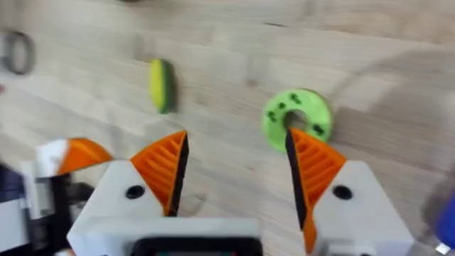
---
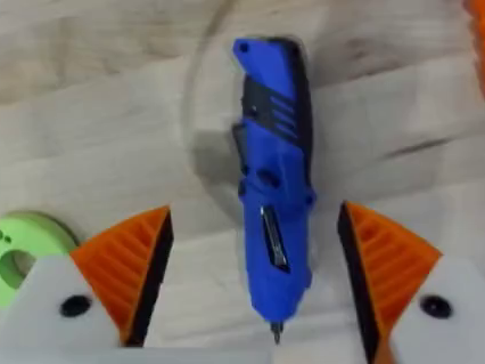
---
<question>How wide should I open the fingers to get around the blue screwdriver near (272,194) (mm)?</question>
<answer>52 millimetres</answer>
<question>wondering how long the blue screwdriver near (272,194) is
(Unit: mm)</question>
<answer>224 millimetres</answer>
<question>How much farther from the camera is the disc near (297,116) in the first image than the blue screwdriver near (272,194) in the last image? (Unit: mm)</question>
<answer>72 millimetres</answer>
